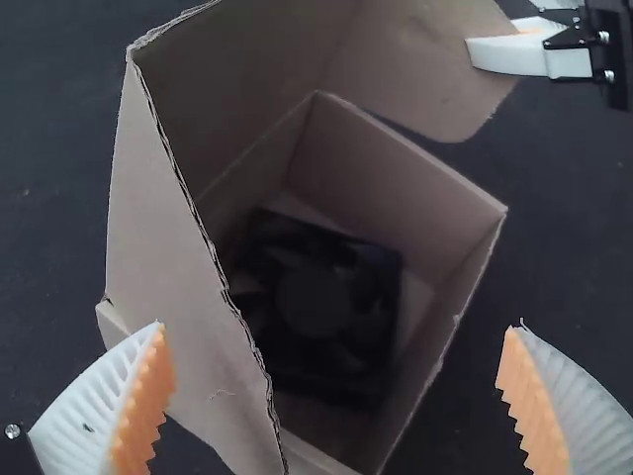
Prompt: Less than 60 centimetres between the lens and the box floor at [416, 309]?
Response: Yep

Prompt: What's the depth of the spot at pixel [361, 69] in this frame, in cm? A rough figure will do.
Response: About 28 centimetres

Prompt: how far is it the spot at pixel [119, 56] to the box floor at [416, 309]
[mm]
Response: About 310 millimetres

